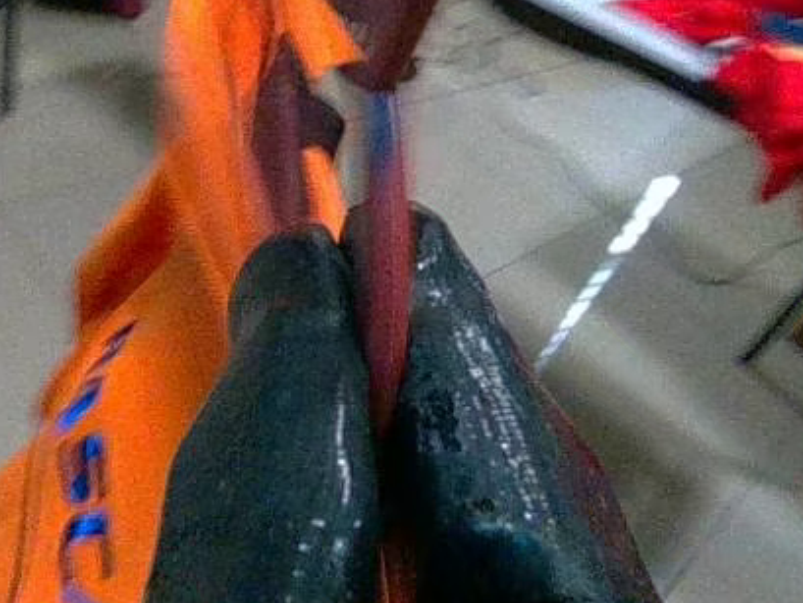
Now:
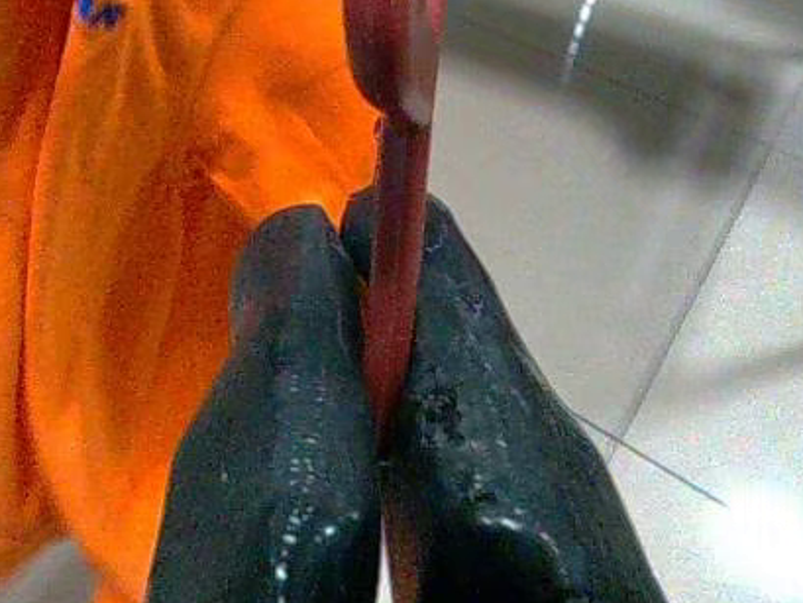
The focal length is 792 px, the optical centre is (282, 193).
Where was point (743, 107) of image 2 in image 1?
[678, 502]
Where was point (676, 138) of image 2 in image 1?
hidden
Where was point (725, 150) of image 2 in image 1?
[651, 540]
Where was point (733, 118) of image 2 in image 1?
[665, 511]
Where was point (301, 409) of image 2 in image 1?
on the gripper
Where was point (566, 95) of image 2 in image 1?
hidden
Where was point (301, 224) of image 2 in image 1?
on the gripper
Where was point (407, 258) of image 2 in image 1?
on the gripper
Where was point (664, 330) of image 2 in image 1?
out of view
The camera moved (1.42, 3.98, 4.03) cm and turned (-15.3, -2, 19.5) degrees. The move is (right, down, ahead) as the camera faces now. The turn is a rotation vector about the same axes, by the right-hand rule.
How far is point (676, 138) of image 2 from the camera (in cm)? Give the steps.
Same point in image 1: hidden, so can't triangulate
Estimated depth ≈ 104.8 cm
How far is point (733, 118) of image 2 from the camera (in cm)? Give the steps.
Same point in image 1: (665, 511)
Lens distortion: small
With the camera's turn undone = (665, 511) rotated by (15.3, 2, -19.5) degrees = (728, 149)
Parallax in y = 149 - 118 = 31 px
Pixels from centre = 149 - 193 = -44 px
Depth = (focal length · move down - pixels from centre · move ahead) / parallax = (792 · 3.98 - (-44) · 4.03) / 31 = (3152.16 - (-177.32)) / 31 = 3329.48 / 31 = 107.4 cm
